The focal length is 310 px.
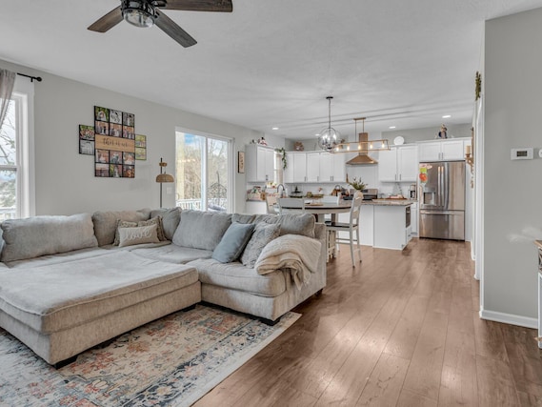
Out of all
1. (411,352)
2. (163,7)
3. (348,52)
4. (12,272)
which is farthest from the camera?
(348,52)

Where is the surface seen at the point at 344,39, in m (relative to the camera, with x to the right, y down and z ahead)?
(0.70, -1.55, 2.92)

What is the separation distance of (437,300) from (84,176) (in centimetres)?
455

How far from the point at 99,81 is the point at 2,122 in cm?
121

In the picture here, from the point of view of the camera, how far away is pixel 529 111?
8.15 feet

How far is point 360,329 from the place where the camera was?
2.54 meters

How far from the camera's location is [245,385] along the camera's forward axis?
1823mm

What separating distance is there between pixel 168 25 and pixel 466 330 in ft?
10.4

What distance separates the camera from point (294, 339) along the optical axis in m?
2.37

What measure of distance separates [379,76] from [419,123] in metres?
3.40

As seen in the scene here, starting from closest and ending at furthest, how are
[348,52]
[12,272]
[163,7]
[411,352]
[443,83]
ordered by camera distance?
[163,7]
[411,352]
[12,272]
[348,52]
[443,83]

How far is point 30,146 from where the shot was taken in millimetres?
3665

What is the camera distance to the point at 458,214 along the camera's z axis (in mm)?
6567

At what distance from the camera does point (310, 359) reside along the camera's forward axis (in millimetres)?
2086

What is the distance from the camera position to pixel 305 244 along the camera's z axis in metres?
2.85

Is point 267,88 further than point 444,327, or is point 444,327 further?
point 267,88

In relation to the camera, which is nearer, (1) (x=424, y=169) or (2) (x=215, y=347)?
(2) (x=215, y=347)

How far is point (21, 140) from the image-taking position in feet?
12.0

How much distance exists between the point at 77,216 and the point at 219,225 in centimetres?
170

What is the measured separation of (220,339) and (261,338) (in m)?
0.31

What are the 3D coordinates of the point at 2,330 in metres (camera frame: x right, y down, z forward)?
(-2.19, 1.04, 2.54)

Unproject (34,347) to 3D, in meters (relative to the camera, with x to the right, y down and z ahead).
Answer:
(-1.56, 0.95, 2.05)

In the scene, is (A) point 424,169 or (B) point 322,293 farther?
(A) point 424,169
